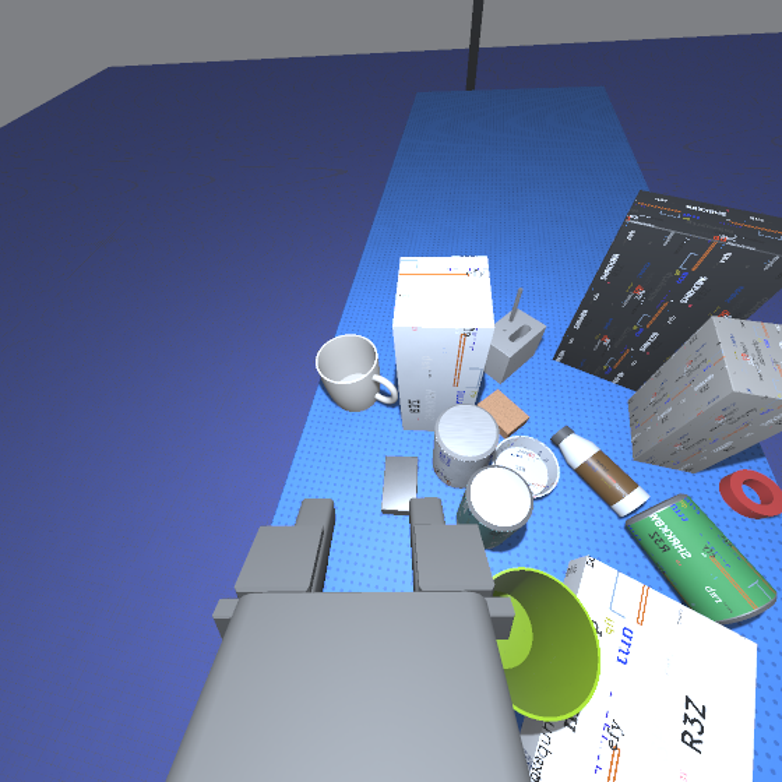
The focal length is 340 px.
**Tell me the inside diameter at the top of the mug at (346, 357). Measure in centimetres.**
8 cm

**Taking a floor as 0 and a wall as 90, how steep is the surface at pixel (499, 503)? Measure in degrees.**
0°

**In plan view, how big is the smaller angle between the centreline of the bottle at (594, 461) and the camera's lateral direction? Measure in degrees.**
58°

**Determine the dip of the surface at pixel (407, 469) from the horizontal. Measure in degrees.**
0°

